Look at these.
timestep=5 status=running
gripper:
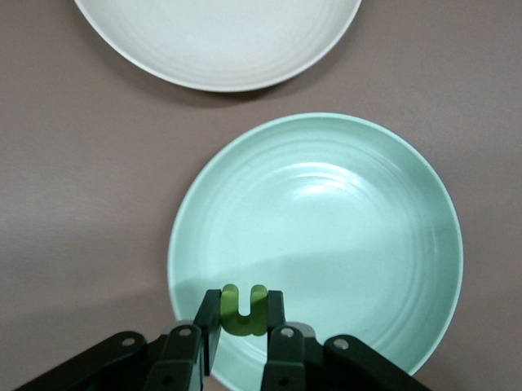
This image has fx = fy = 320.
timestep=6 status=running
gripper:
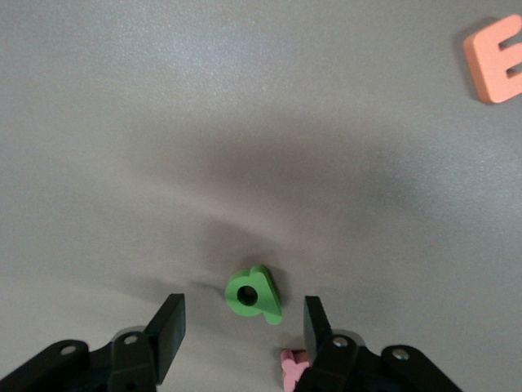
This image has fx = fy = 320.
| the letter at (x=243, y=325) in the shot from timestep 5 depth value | 14.8 centimetres |
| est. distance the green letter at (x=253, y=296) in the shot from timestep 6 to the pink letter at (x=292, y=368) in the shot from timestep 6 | 4.6 centimetres |
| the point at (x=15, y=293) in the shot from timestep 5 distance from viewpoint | 20.9 centimetres |
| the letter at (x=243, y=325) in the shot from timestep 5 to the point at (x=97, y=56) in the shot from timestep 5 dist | 20.0 centimetres |
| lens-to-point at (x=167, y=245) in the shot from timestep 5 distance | 22.1 centimetres |
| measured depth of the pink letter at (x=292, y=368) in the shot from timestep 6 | 17.4 centimetres |
